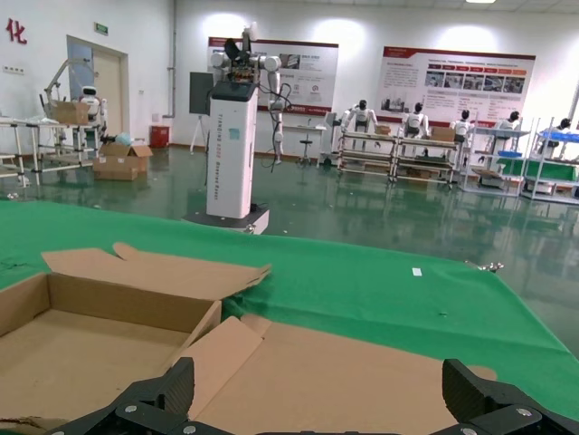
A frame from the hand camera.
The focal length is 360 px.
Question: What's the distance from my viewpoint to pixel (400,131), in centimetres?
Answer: 651.8

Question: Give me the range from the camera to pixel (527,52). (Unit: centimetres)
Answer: 616.0

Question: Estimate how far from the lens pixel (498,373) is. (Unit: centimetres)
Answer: 42.6

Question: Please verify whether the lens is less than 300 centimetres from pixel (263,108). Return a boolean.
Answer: false

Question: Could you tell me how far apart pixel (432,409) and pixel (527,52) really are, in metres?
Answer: 7.724

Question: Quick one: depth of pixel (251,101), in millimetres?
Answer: 2519

